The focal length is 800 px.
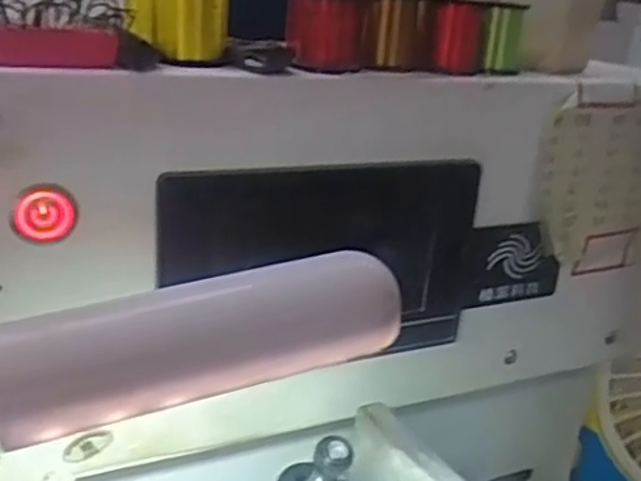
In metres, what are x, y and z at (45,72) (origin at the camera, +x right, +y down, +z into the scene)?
(-0.086, -0.052, 0.256)

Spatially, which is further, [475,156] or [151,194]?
[475,156]

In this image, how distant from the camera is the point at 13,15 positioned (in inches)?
9.97

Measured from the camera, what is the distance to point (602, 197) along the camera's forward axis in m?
0.375

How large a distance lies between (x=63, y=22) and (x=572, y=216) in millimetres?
236

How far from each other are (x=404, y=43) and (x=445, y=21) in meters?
0.020

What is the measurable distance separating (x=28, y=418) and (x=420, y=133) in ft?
0.718

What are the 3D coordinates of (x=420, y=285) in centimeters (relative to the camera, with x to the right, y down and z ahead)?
(4.3, 1.9, 34.3)

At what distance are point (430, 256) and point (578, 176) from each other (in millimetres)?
84

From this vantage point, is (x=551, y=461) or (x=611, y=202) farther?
(x=551, y=461)

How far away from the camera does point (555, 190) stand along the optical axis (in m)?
0.361

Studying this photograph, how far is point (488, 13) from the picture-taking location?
1.131ft

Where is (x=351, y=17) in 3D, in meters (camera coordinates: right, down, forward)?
(0.012, -0.085, 0.306)

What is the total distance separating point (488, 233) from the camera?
354mm

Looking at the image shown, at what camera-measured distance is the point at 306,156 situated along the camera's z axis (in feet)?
1.002

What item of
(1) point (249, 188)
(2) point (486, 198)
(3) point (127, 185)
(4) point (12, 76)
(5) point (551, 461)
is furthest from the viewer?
(5) point (551, 461)

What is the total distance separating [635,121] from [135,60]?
23.3 centimetres

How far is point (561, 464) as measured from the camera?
1.625ft

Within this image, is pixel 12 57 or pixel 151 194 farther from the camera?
pixel 151 194

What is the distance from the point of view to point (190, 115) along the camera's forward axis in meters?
0.278

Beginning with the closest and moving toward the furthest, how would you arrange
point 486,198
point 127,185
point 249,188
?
point 127,185 < point 249,188 < point 486,198

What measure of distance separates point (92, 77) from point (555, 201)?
0.688 feet

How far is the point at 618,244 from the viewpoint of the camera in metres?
0.397
